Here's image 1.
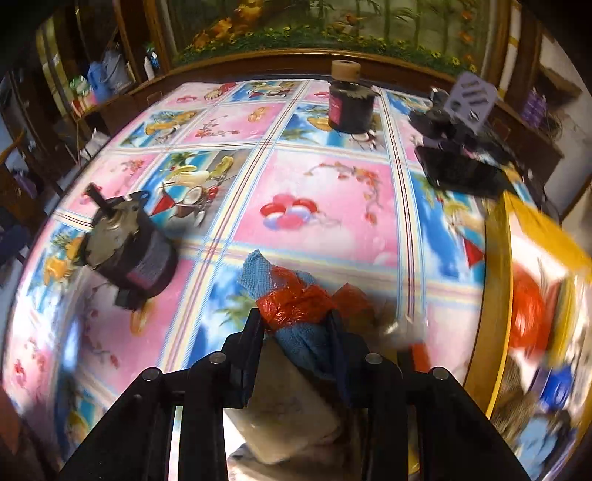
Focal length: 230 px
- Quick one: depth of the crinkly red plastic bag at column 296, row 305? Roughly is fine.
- ~11cm.
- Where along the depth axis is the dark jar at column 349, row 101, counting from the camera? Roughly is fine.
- ~21cm.
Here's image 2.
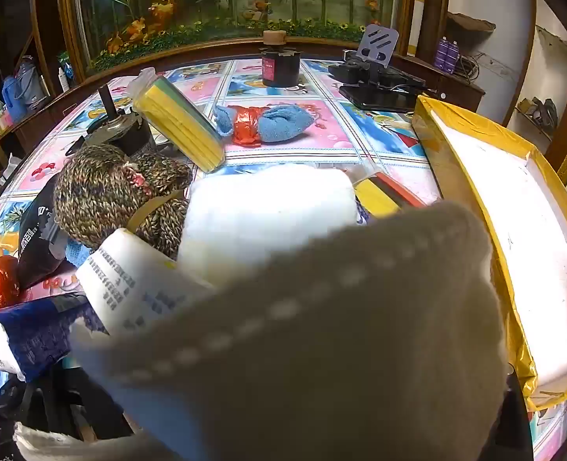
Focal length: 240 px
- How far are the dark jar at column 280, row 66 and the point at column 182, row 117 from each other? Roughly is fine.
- ~22cm.
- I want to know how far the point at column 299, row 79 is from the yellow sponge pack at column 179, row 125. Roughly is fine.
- ~29cm.
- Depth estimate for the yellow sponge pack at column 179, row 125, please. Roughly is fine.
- ~15cm.
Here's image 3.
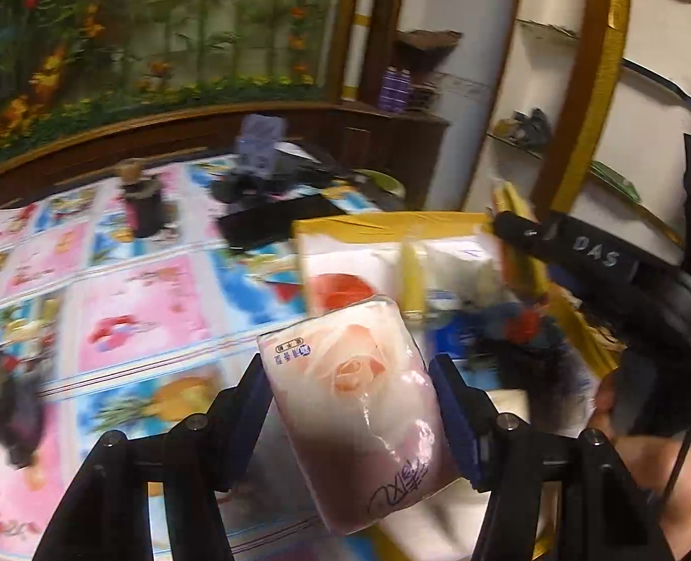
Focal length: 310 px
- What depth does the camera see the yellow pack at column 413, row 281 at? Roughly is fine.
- ~24cm.
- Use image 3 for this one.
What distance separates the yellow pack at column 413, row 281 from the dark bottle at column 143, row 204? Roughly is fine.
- ~31cm.
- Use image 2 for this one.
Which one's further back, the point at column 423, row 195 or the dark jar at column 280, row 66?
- The dark jar at column 280, row 66.
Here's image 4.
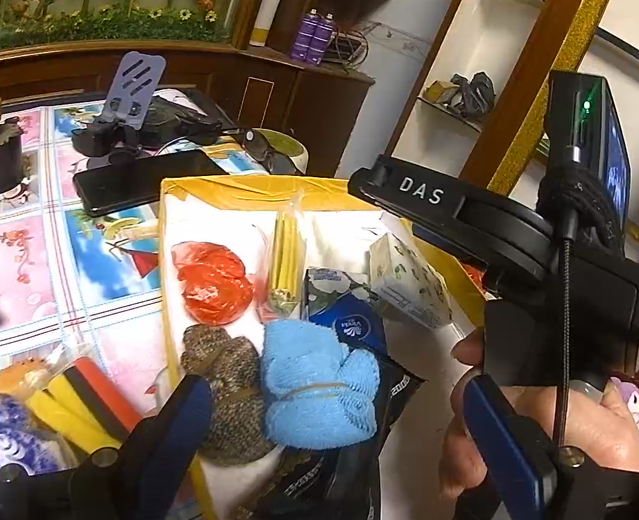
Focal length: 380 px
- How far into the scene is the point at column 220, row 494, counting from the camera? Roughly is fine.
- ~16cm.
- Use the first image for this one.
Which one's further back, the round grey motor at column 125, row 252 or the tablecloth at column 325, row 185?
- The tablecloth.
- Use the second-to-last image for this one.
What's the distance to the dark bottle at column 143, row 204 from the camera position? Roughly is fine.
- ~30cm.
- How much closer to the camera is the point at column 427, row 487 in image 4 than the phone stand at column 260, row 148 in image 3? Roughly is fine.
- 17cm.
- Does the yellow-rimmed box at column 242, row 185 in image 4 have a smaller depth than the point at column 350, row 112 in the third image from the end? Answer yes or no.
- No.
